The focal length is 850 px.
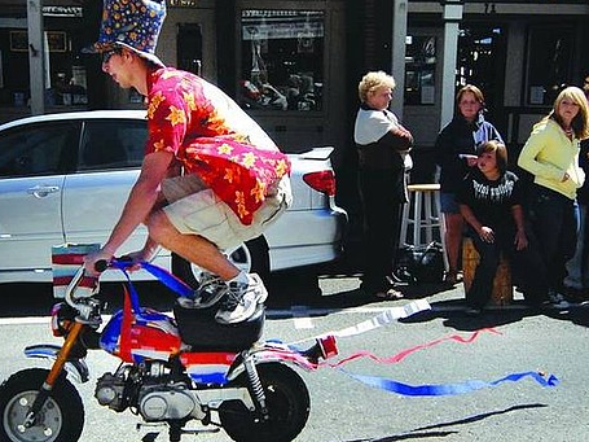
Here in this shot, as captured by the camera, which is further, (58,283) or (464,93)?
(464,93)

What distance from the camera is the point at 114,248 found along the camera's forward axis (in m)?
3.83

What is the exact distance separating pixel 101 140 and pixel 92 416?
301 centimetres

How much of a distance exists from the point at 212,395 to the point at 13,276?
11.5 feet

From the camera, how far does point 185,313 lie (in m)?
4.02

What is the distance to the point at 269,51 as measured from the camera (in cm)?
1408

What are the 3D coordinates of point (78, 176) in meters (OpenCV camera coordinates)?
(-1.74, -0.35, 6.99)

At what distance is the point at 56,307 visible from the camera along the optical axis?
4.00 metres

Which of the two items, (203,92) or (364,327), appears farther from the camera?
(364,327)

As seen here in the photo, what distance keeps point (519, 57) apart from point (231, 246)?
11.8 meters

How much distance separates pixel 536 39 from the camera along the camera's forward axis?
14.6 meters

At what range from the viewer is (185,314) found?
402 centimetres

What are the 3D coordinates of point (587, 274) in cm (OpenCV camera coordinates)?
(255, 46, 731)

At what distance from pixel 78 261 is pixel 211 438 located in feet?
3.87

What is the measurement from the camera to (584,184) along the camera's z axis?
7.08 metres

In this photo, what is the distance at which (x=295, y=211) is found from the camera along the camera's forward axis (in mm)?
7191

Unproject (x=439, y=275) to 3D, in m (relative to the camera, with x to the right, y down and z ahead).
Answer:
(1.33, 0.50, 7.78)

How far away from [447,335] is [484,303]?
728 mm

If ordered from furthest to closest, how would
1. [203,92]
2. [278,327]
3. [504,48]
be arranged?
1. [504,48]
2. [278,327]
3. [203,92]

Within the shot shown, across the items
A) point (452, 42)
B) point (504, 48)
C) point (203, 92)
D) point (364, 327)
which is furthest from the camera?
point (504, 48)

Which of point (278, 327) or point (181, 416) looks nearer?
point (181, 416)

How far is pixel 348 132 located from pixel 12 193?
7411 mm

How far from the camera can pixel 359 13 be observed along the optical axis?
13.4 meters
